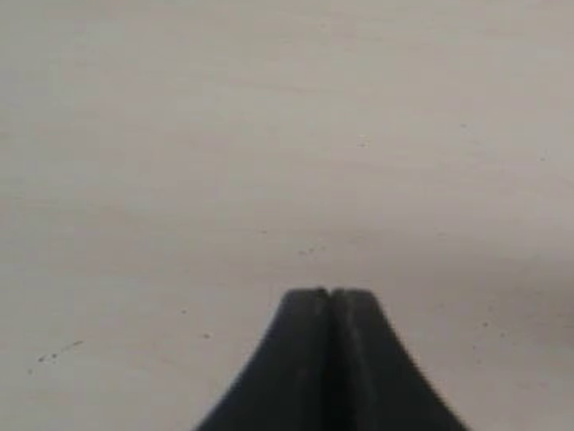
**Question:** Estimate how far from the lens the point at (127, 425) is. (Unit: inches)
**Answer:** Approximately 12.3 in.

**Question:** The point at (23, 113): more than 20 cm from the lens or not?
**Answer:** Yes.

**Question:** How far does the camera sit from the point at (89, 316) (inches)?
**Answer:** Approximately 13.8 in.

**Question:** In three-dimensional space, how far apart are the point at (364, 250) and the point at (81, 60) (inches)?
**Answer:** Approximately 9.2 in.

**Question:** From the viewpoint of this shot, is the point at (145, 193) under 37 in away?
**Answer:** Yes.

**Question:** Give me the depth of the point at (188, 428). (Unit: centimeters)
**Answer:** Approximately 31.2 cm.

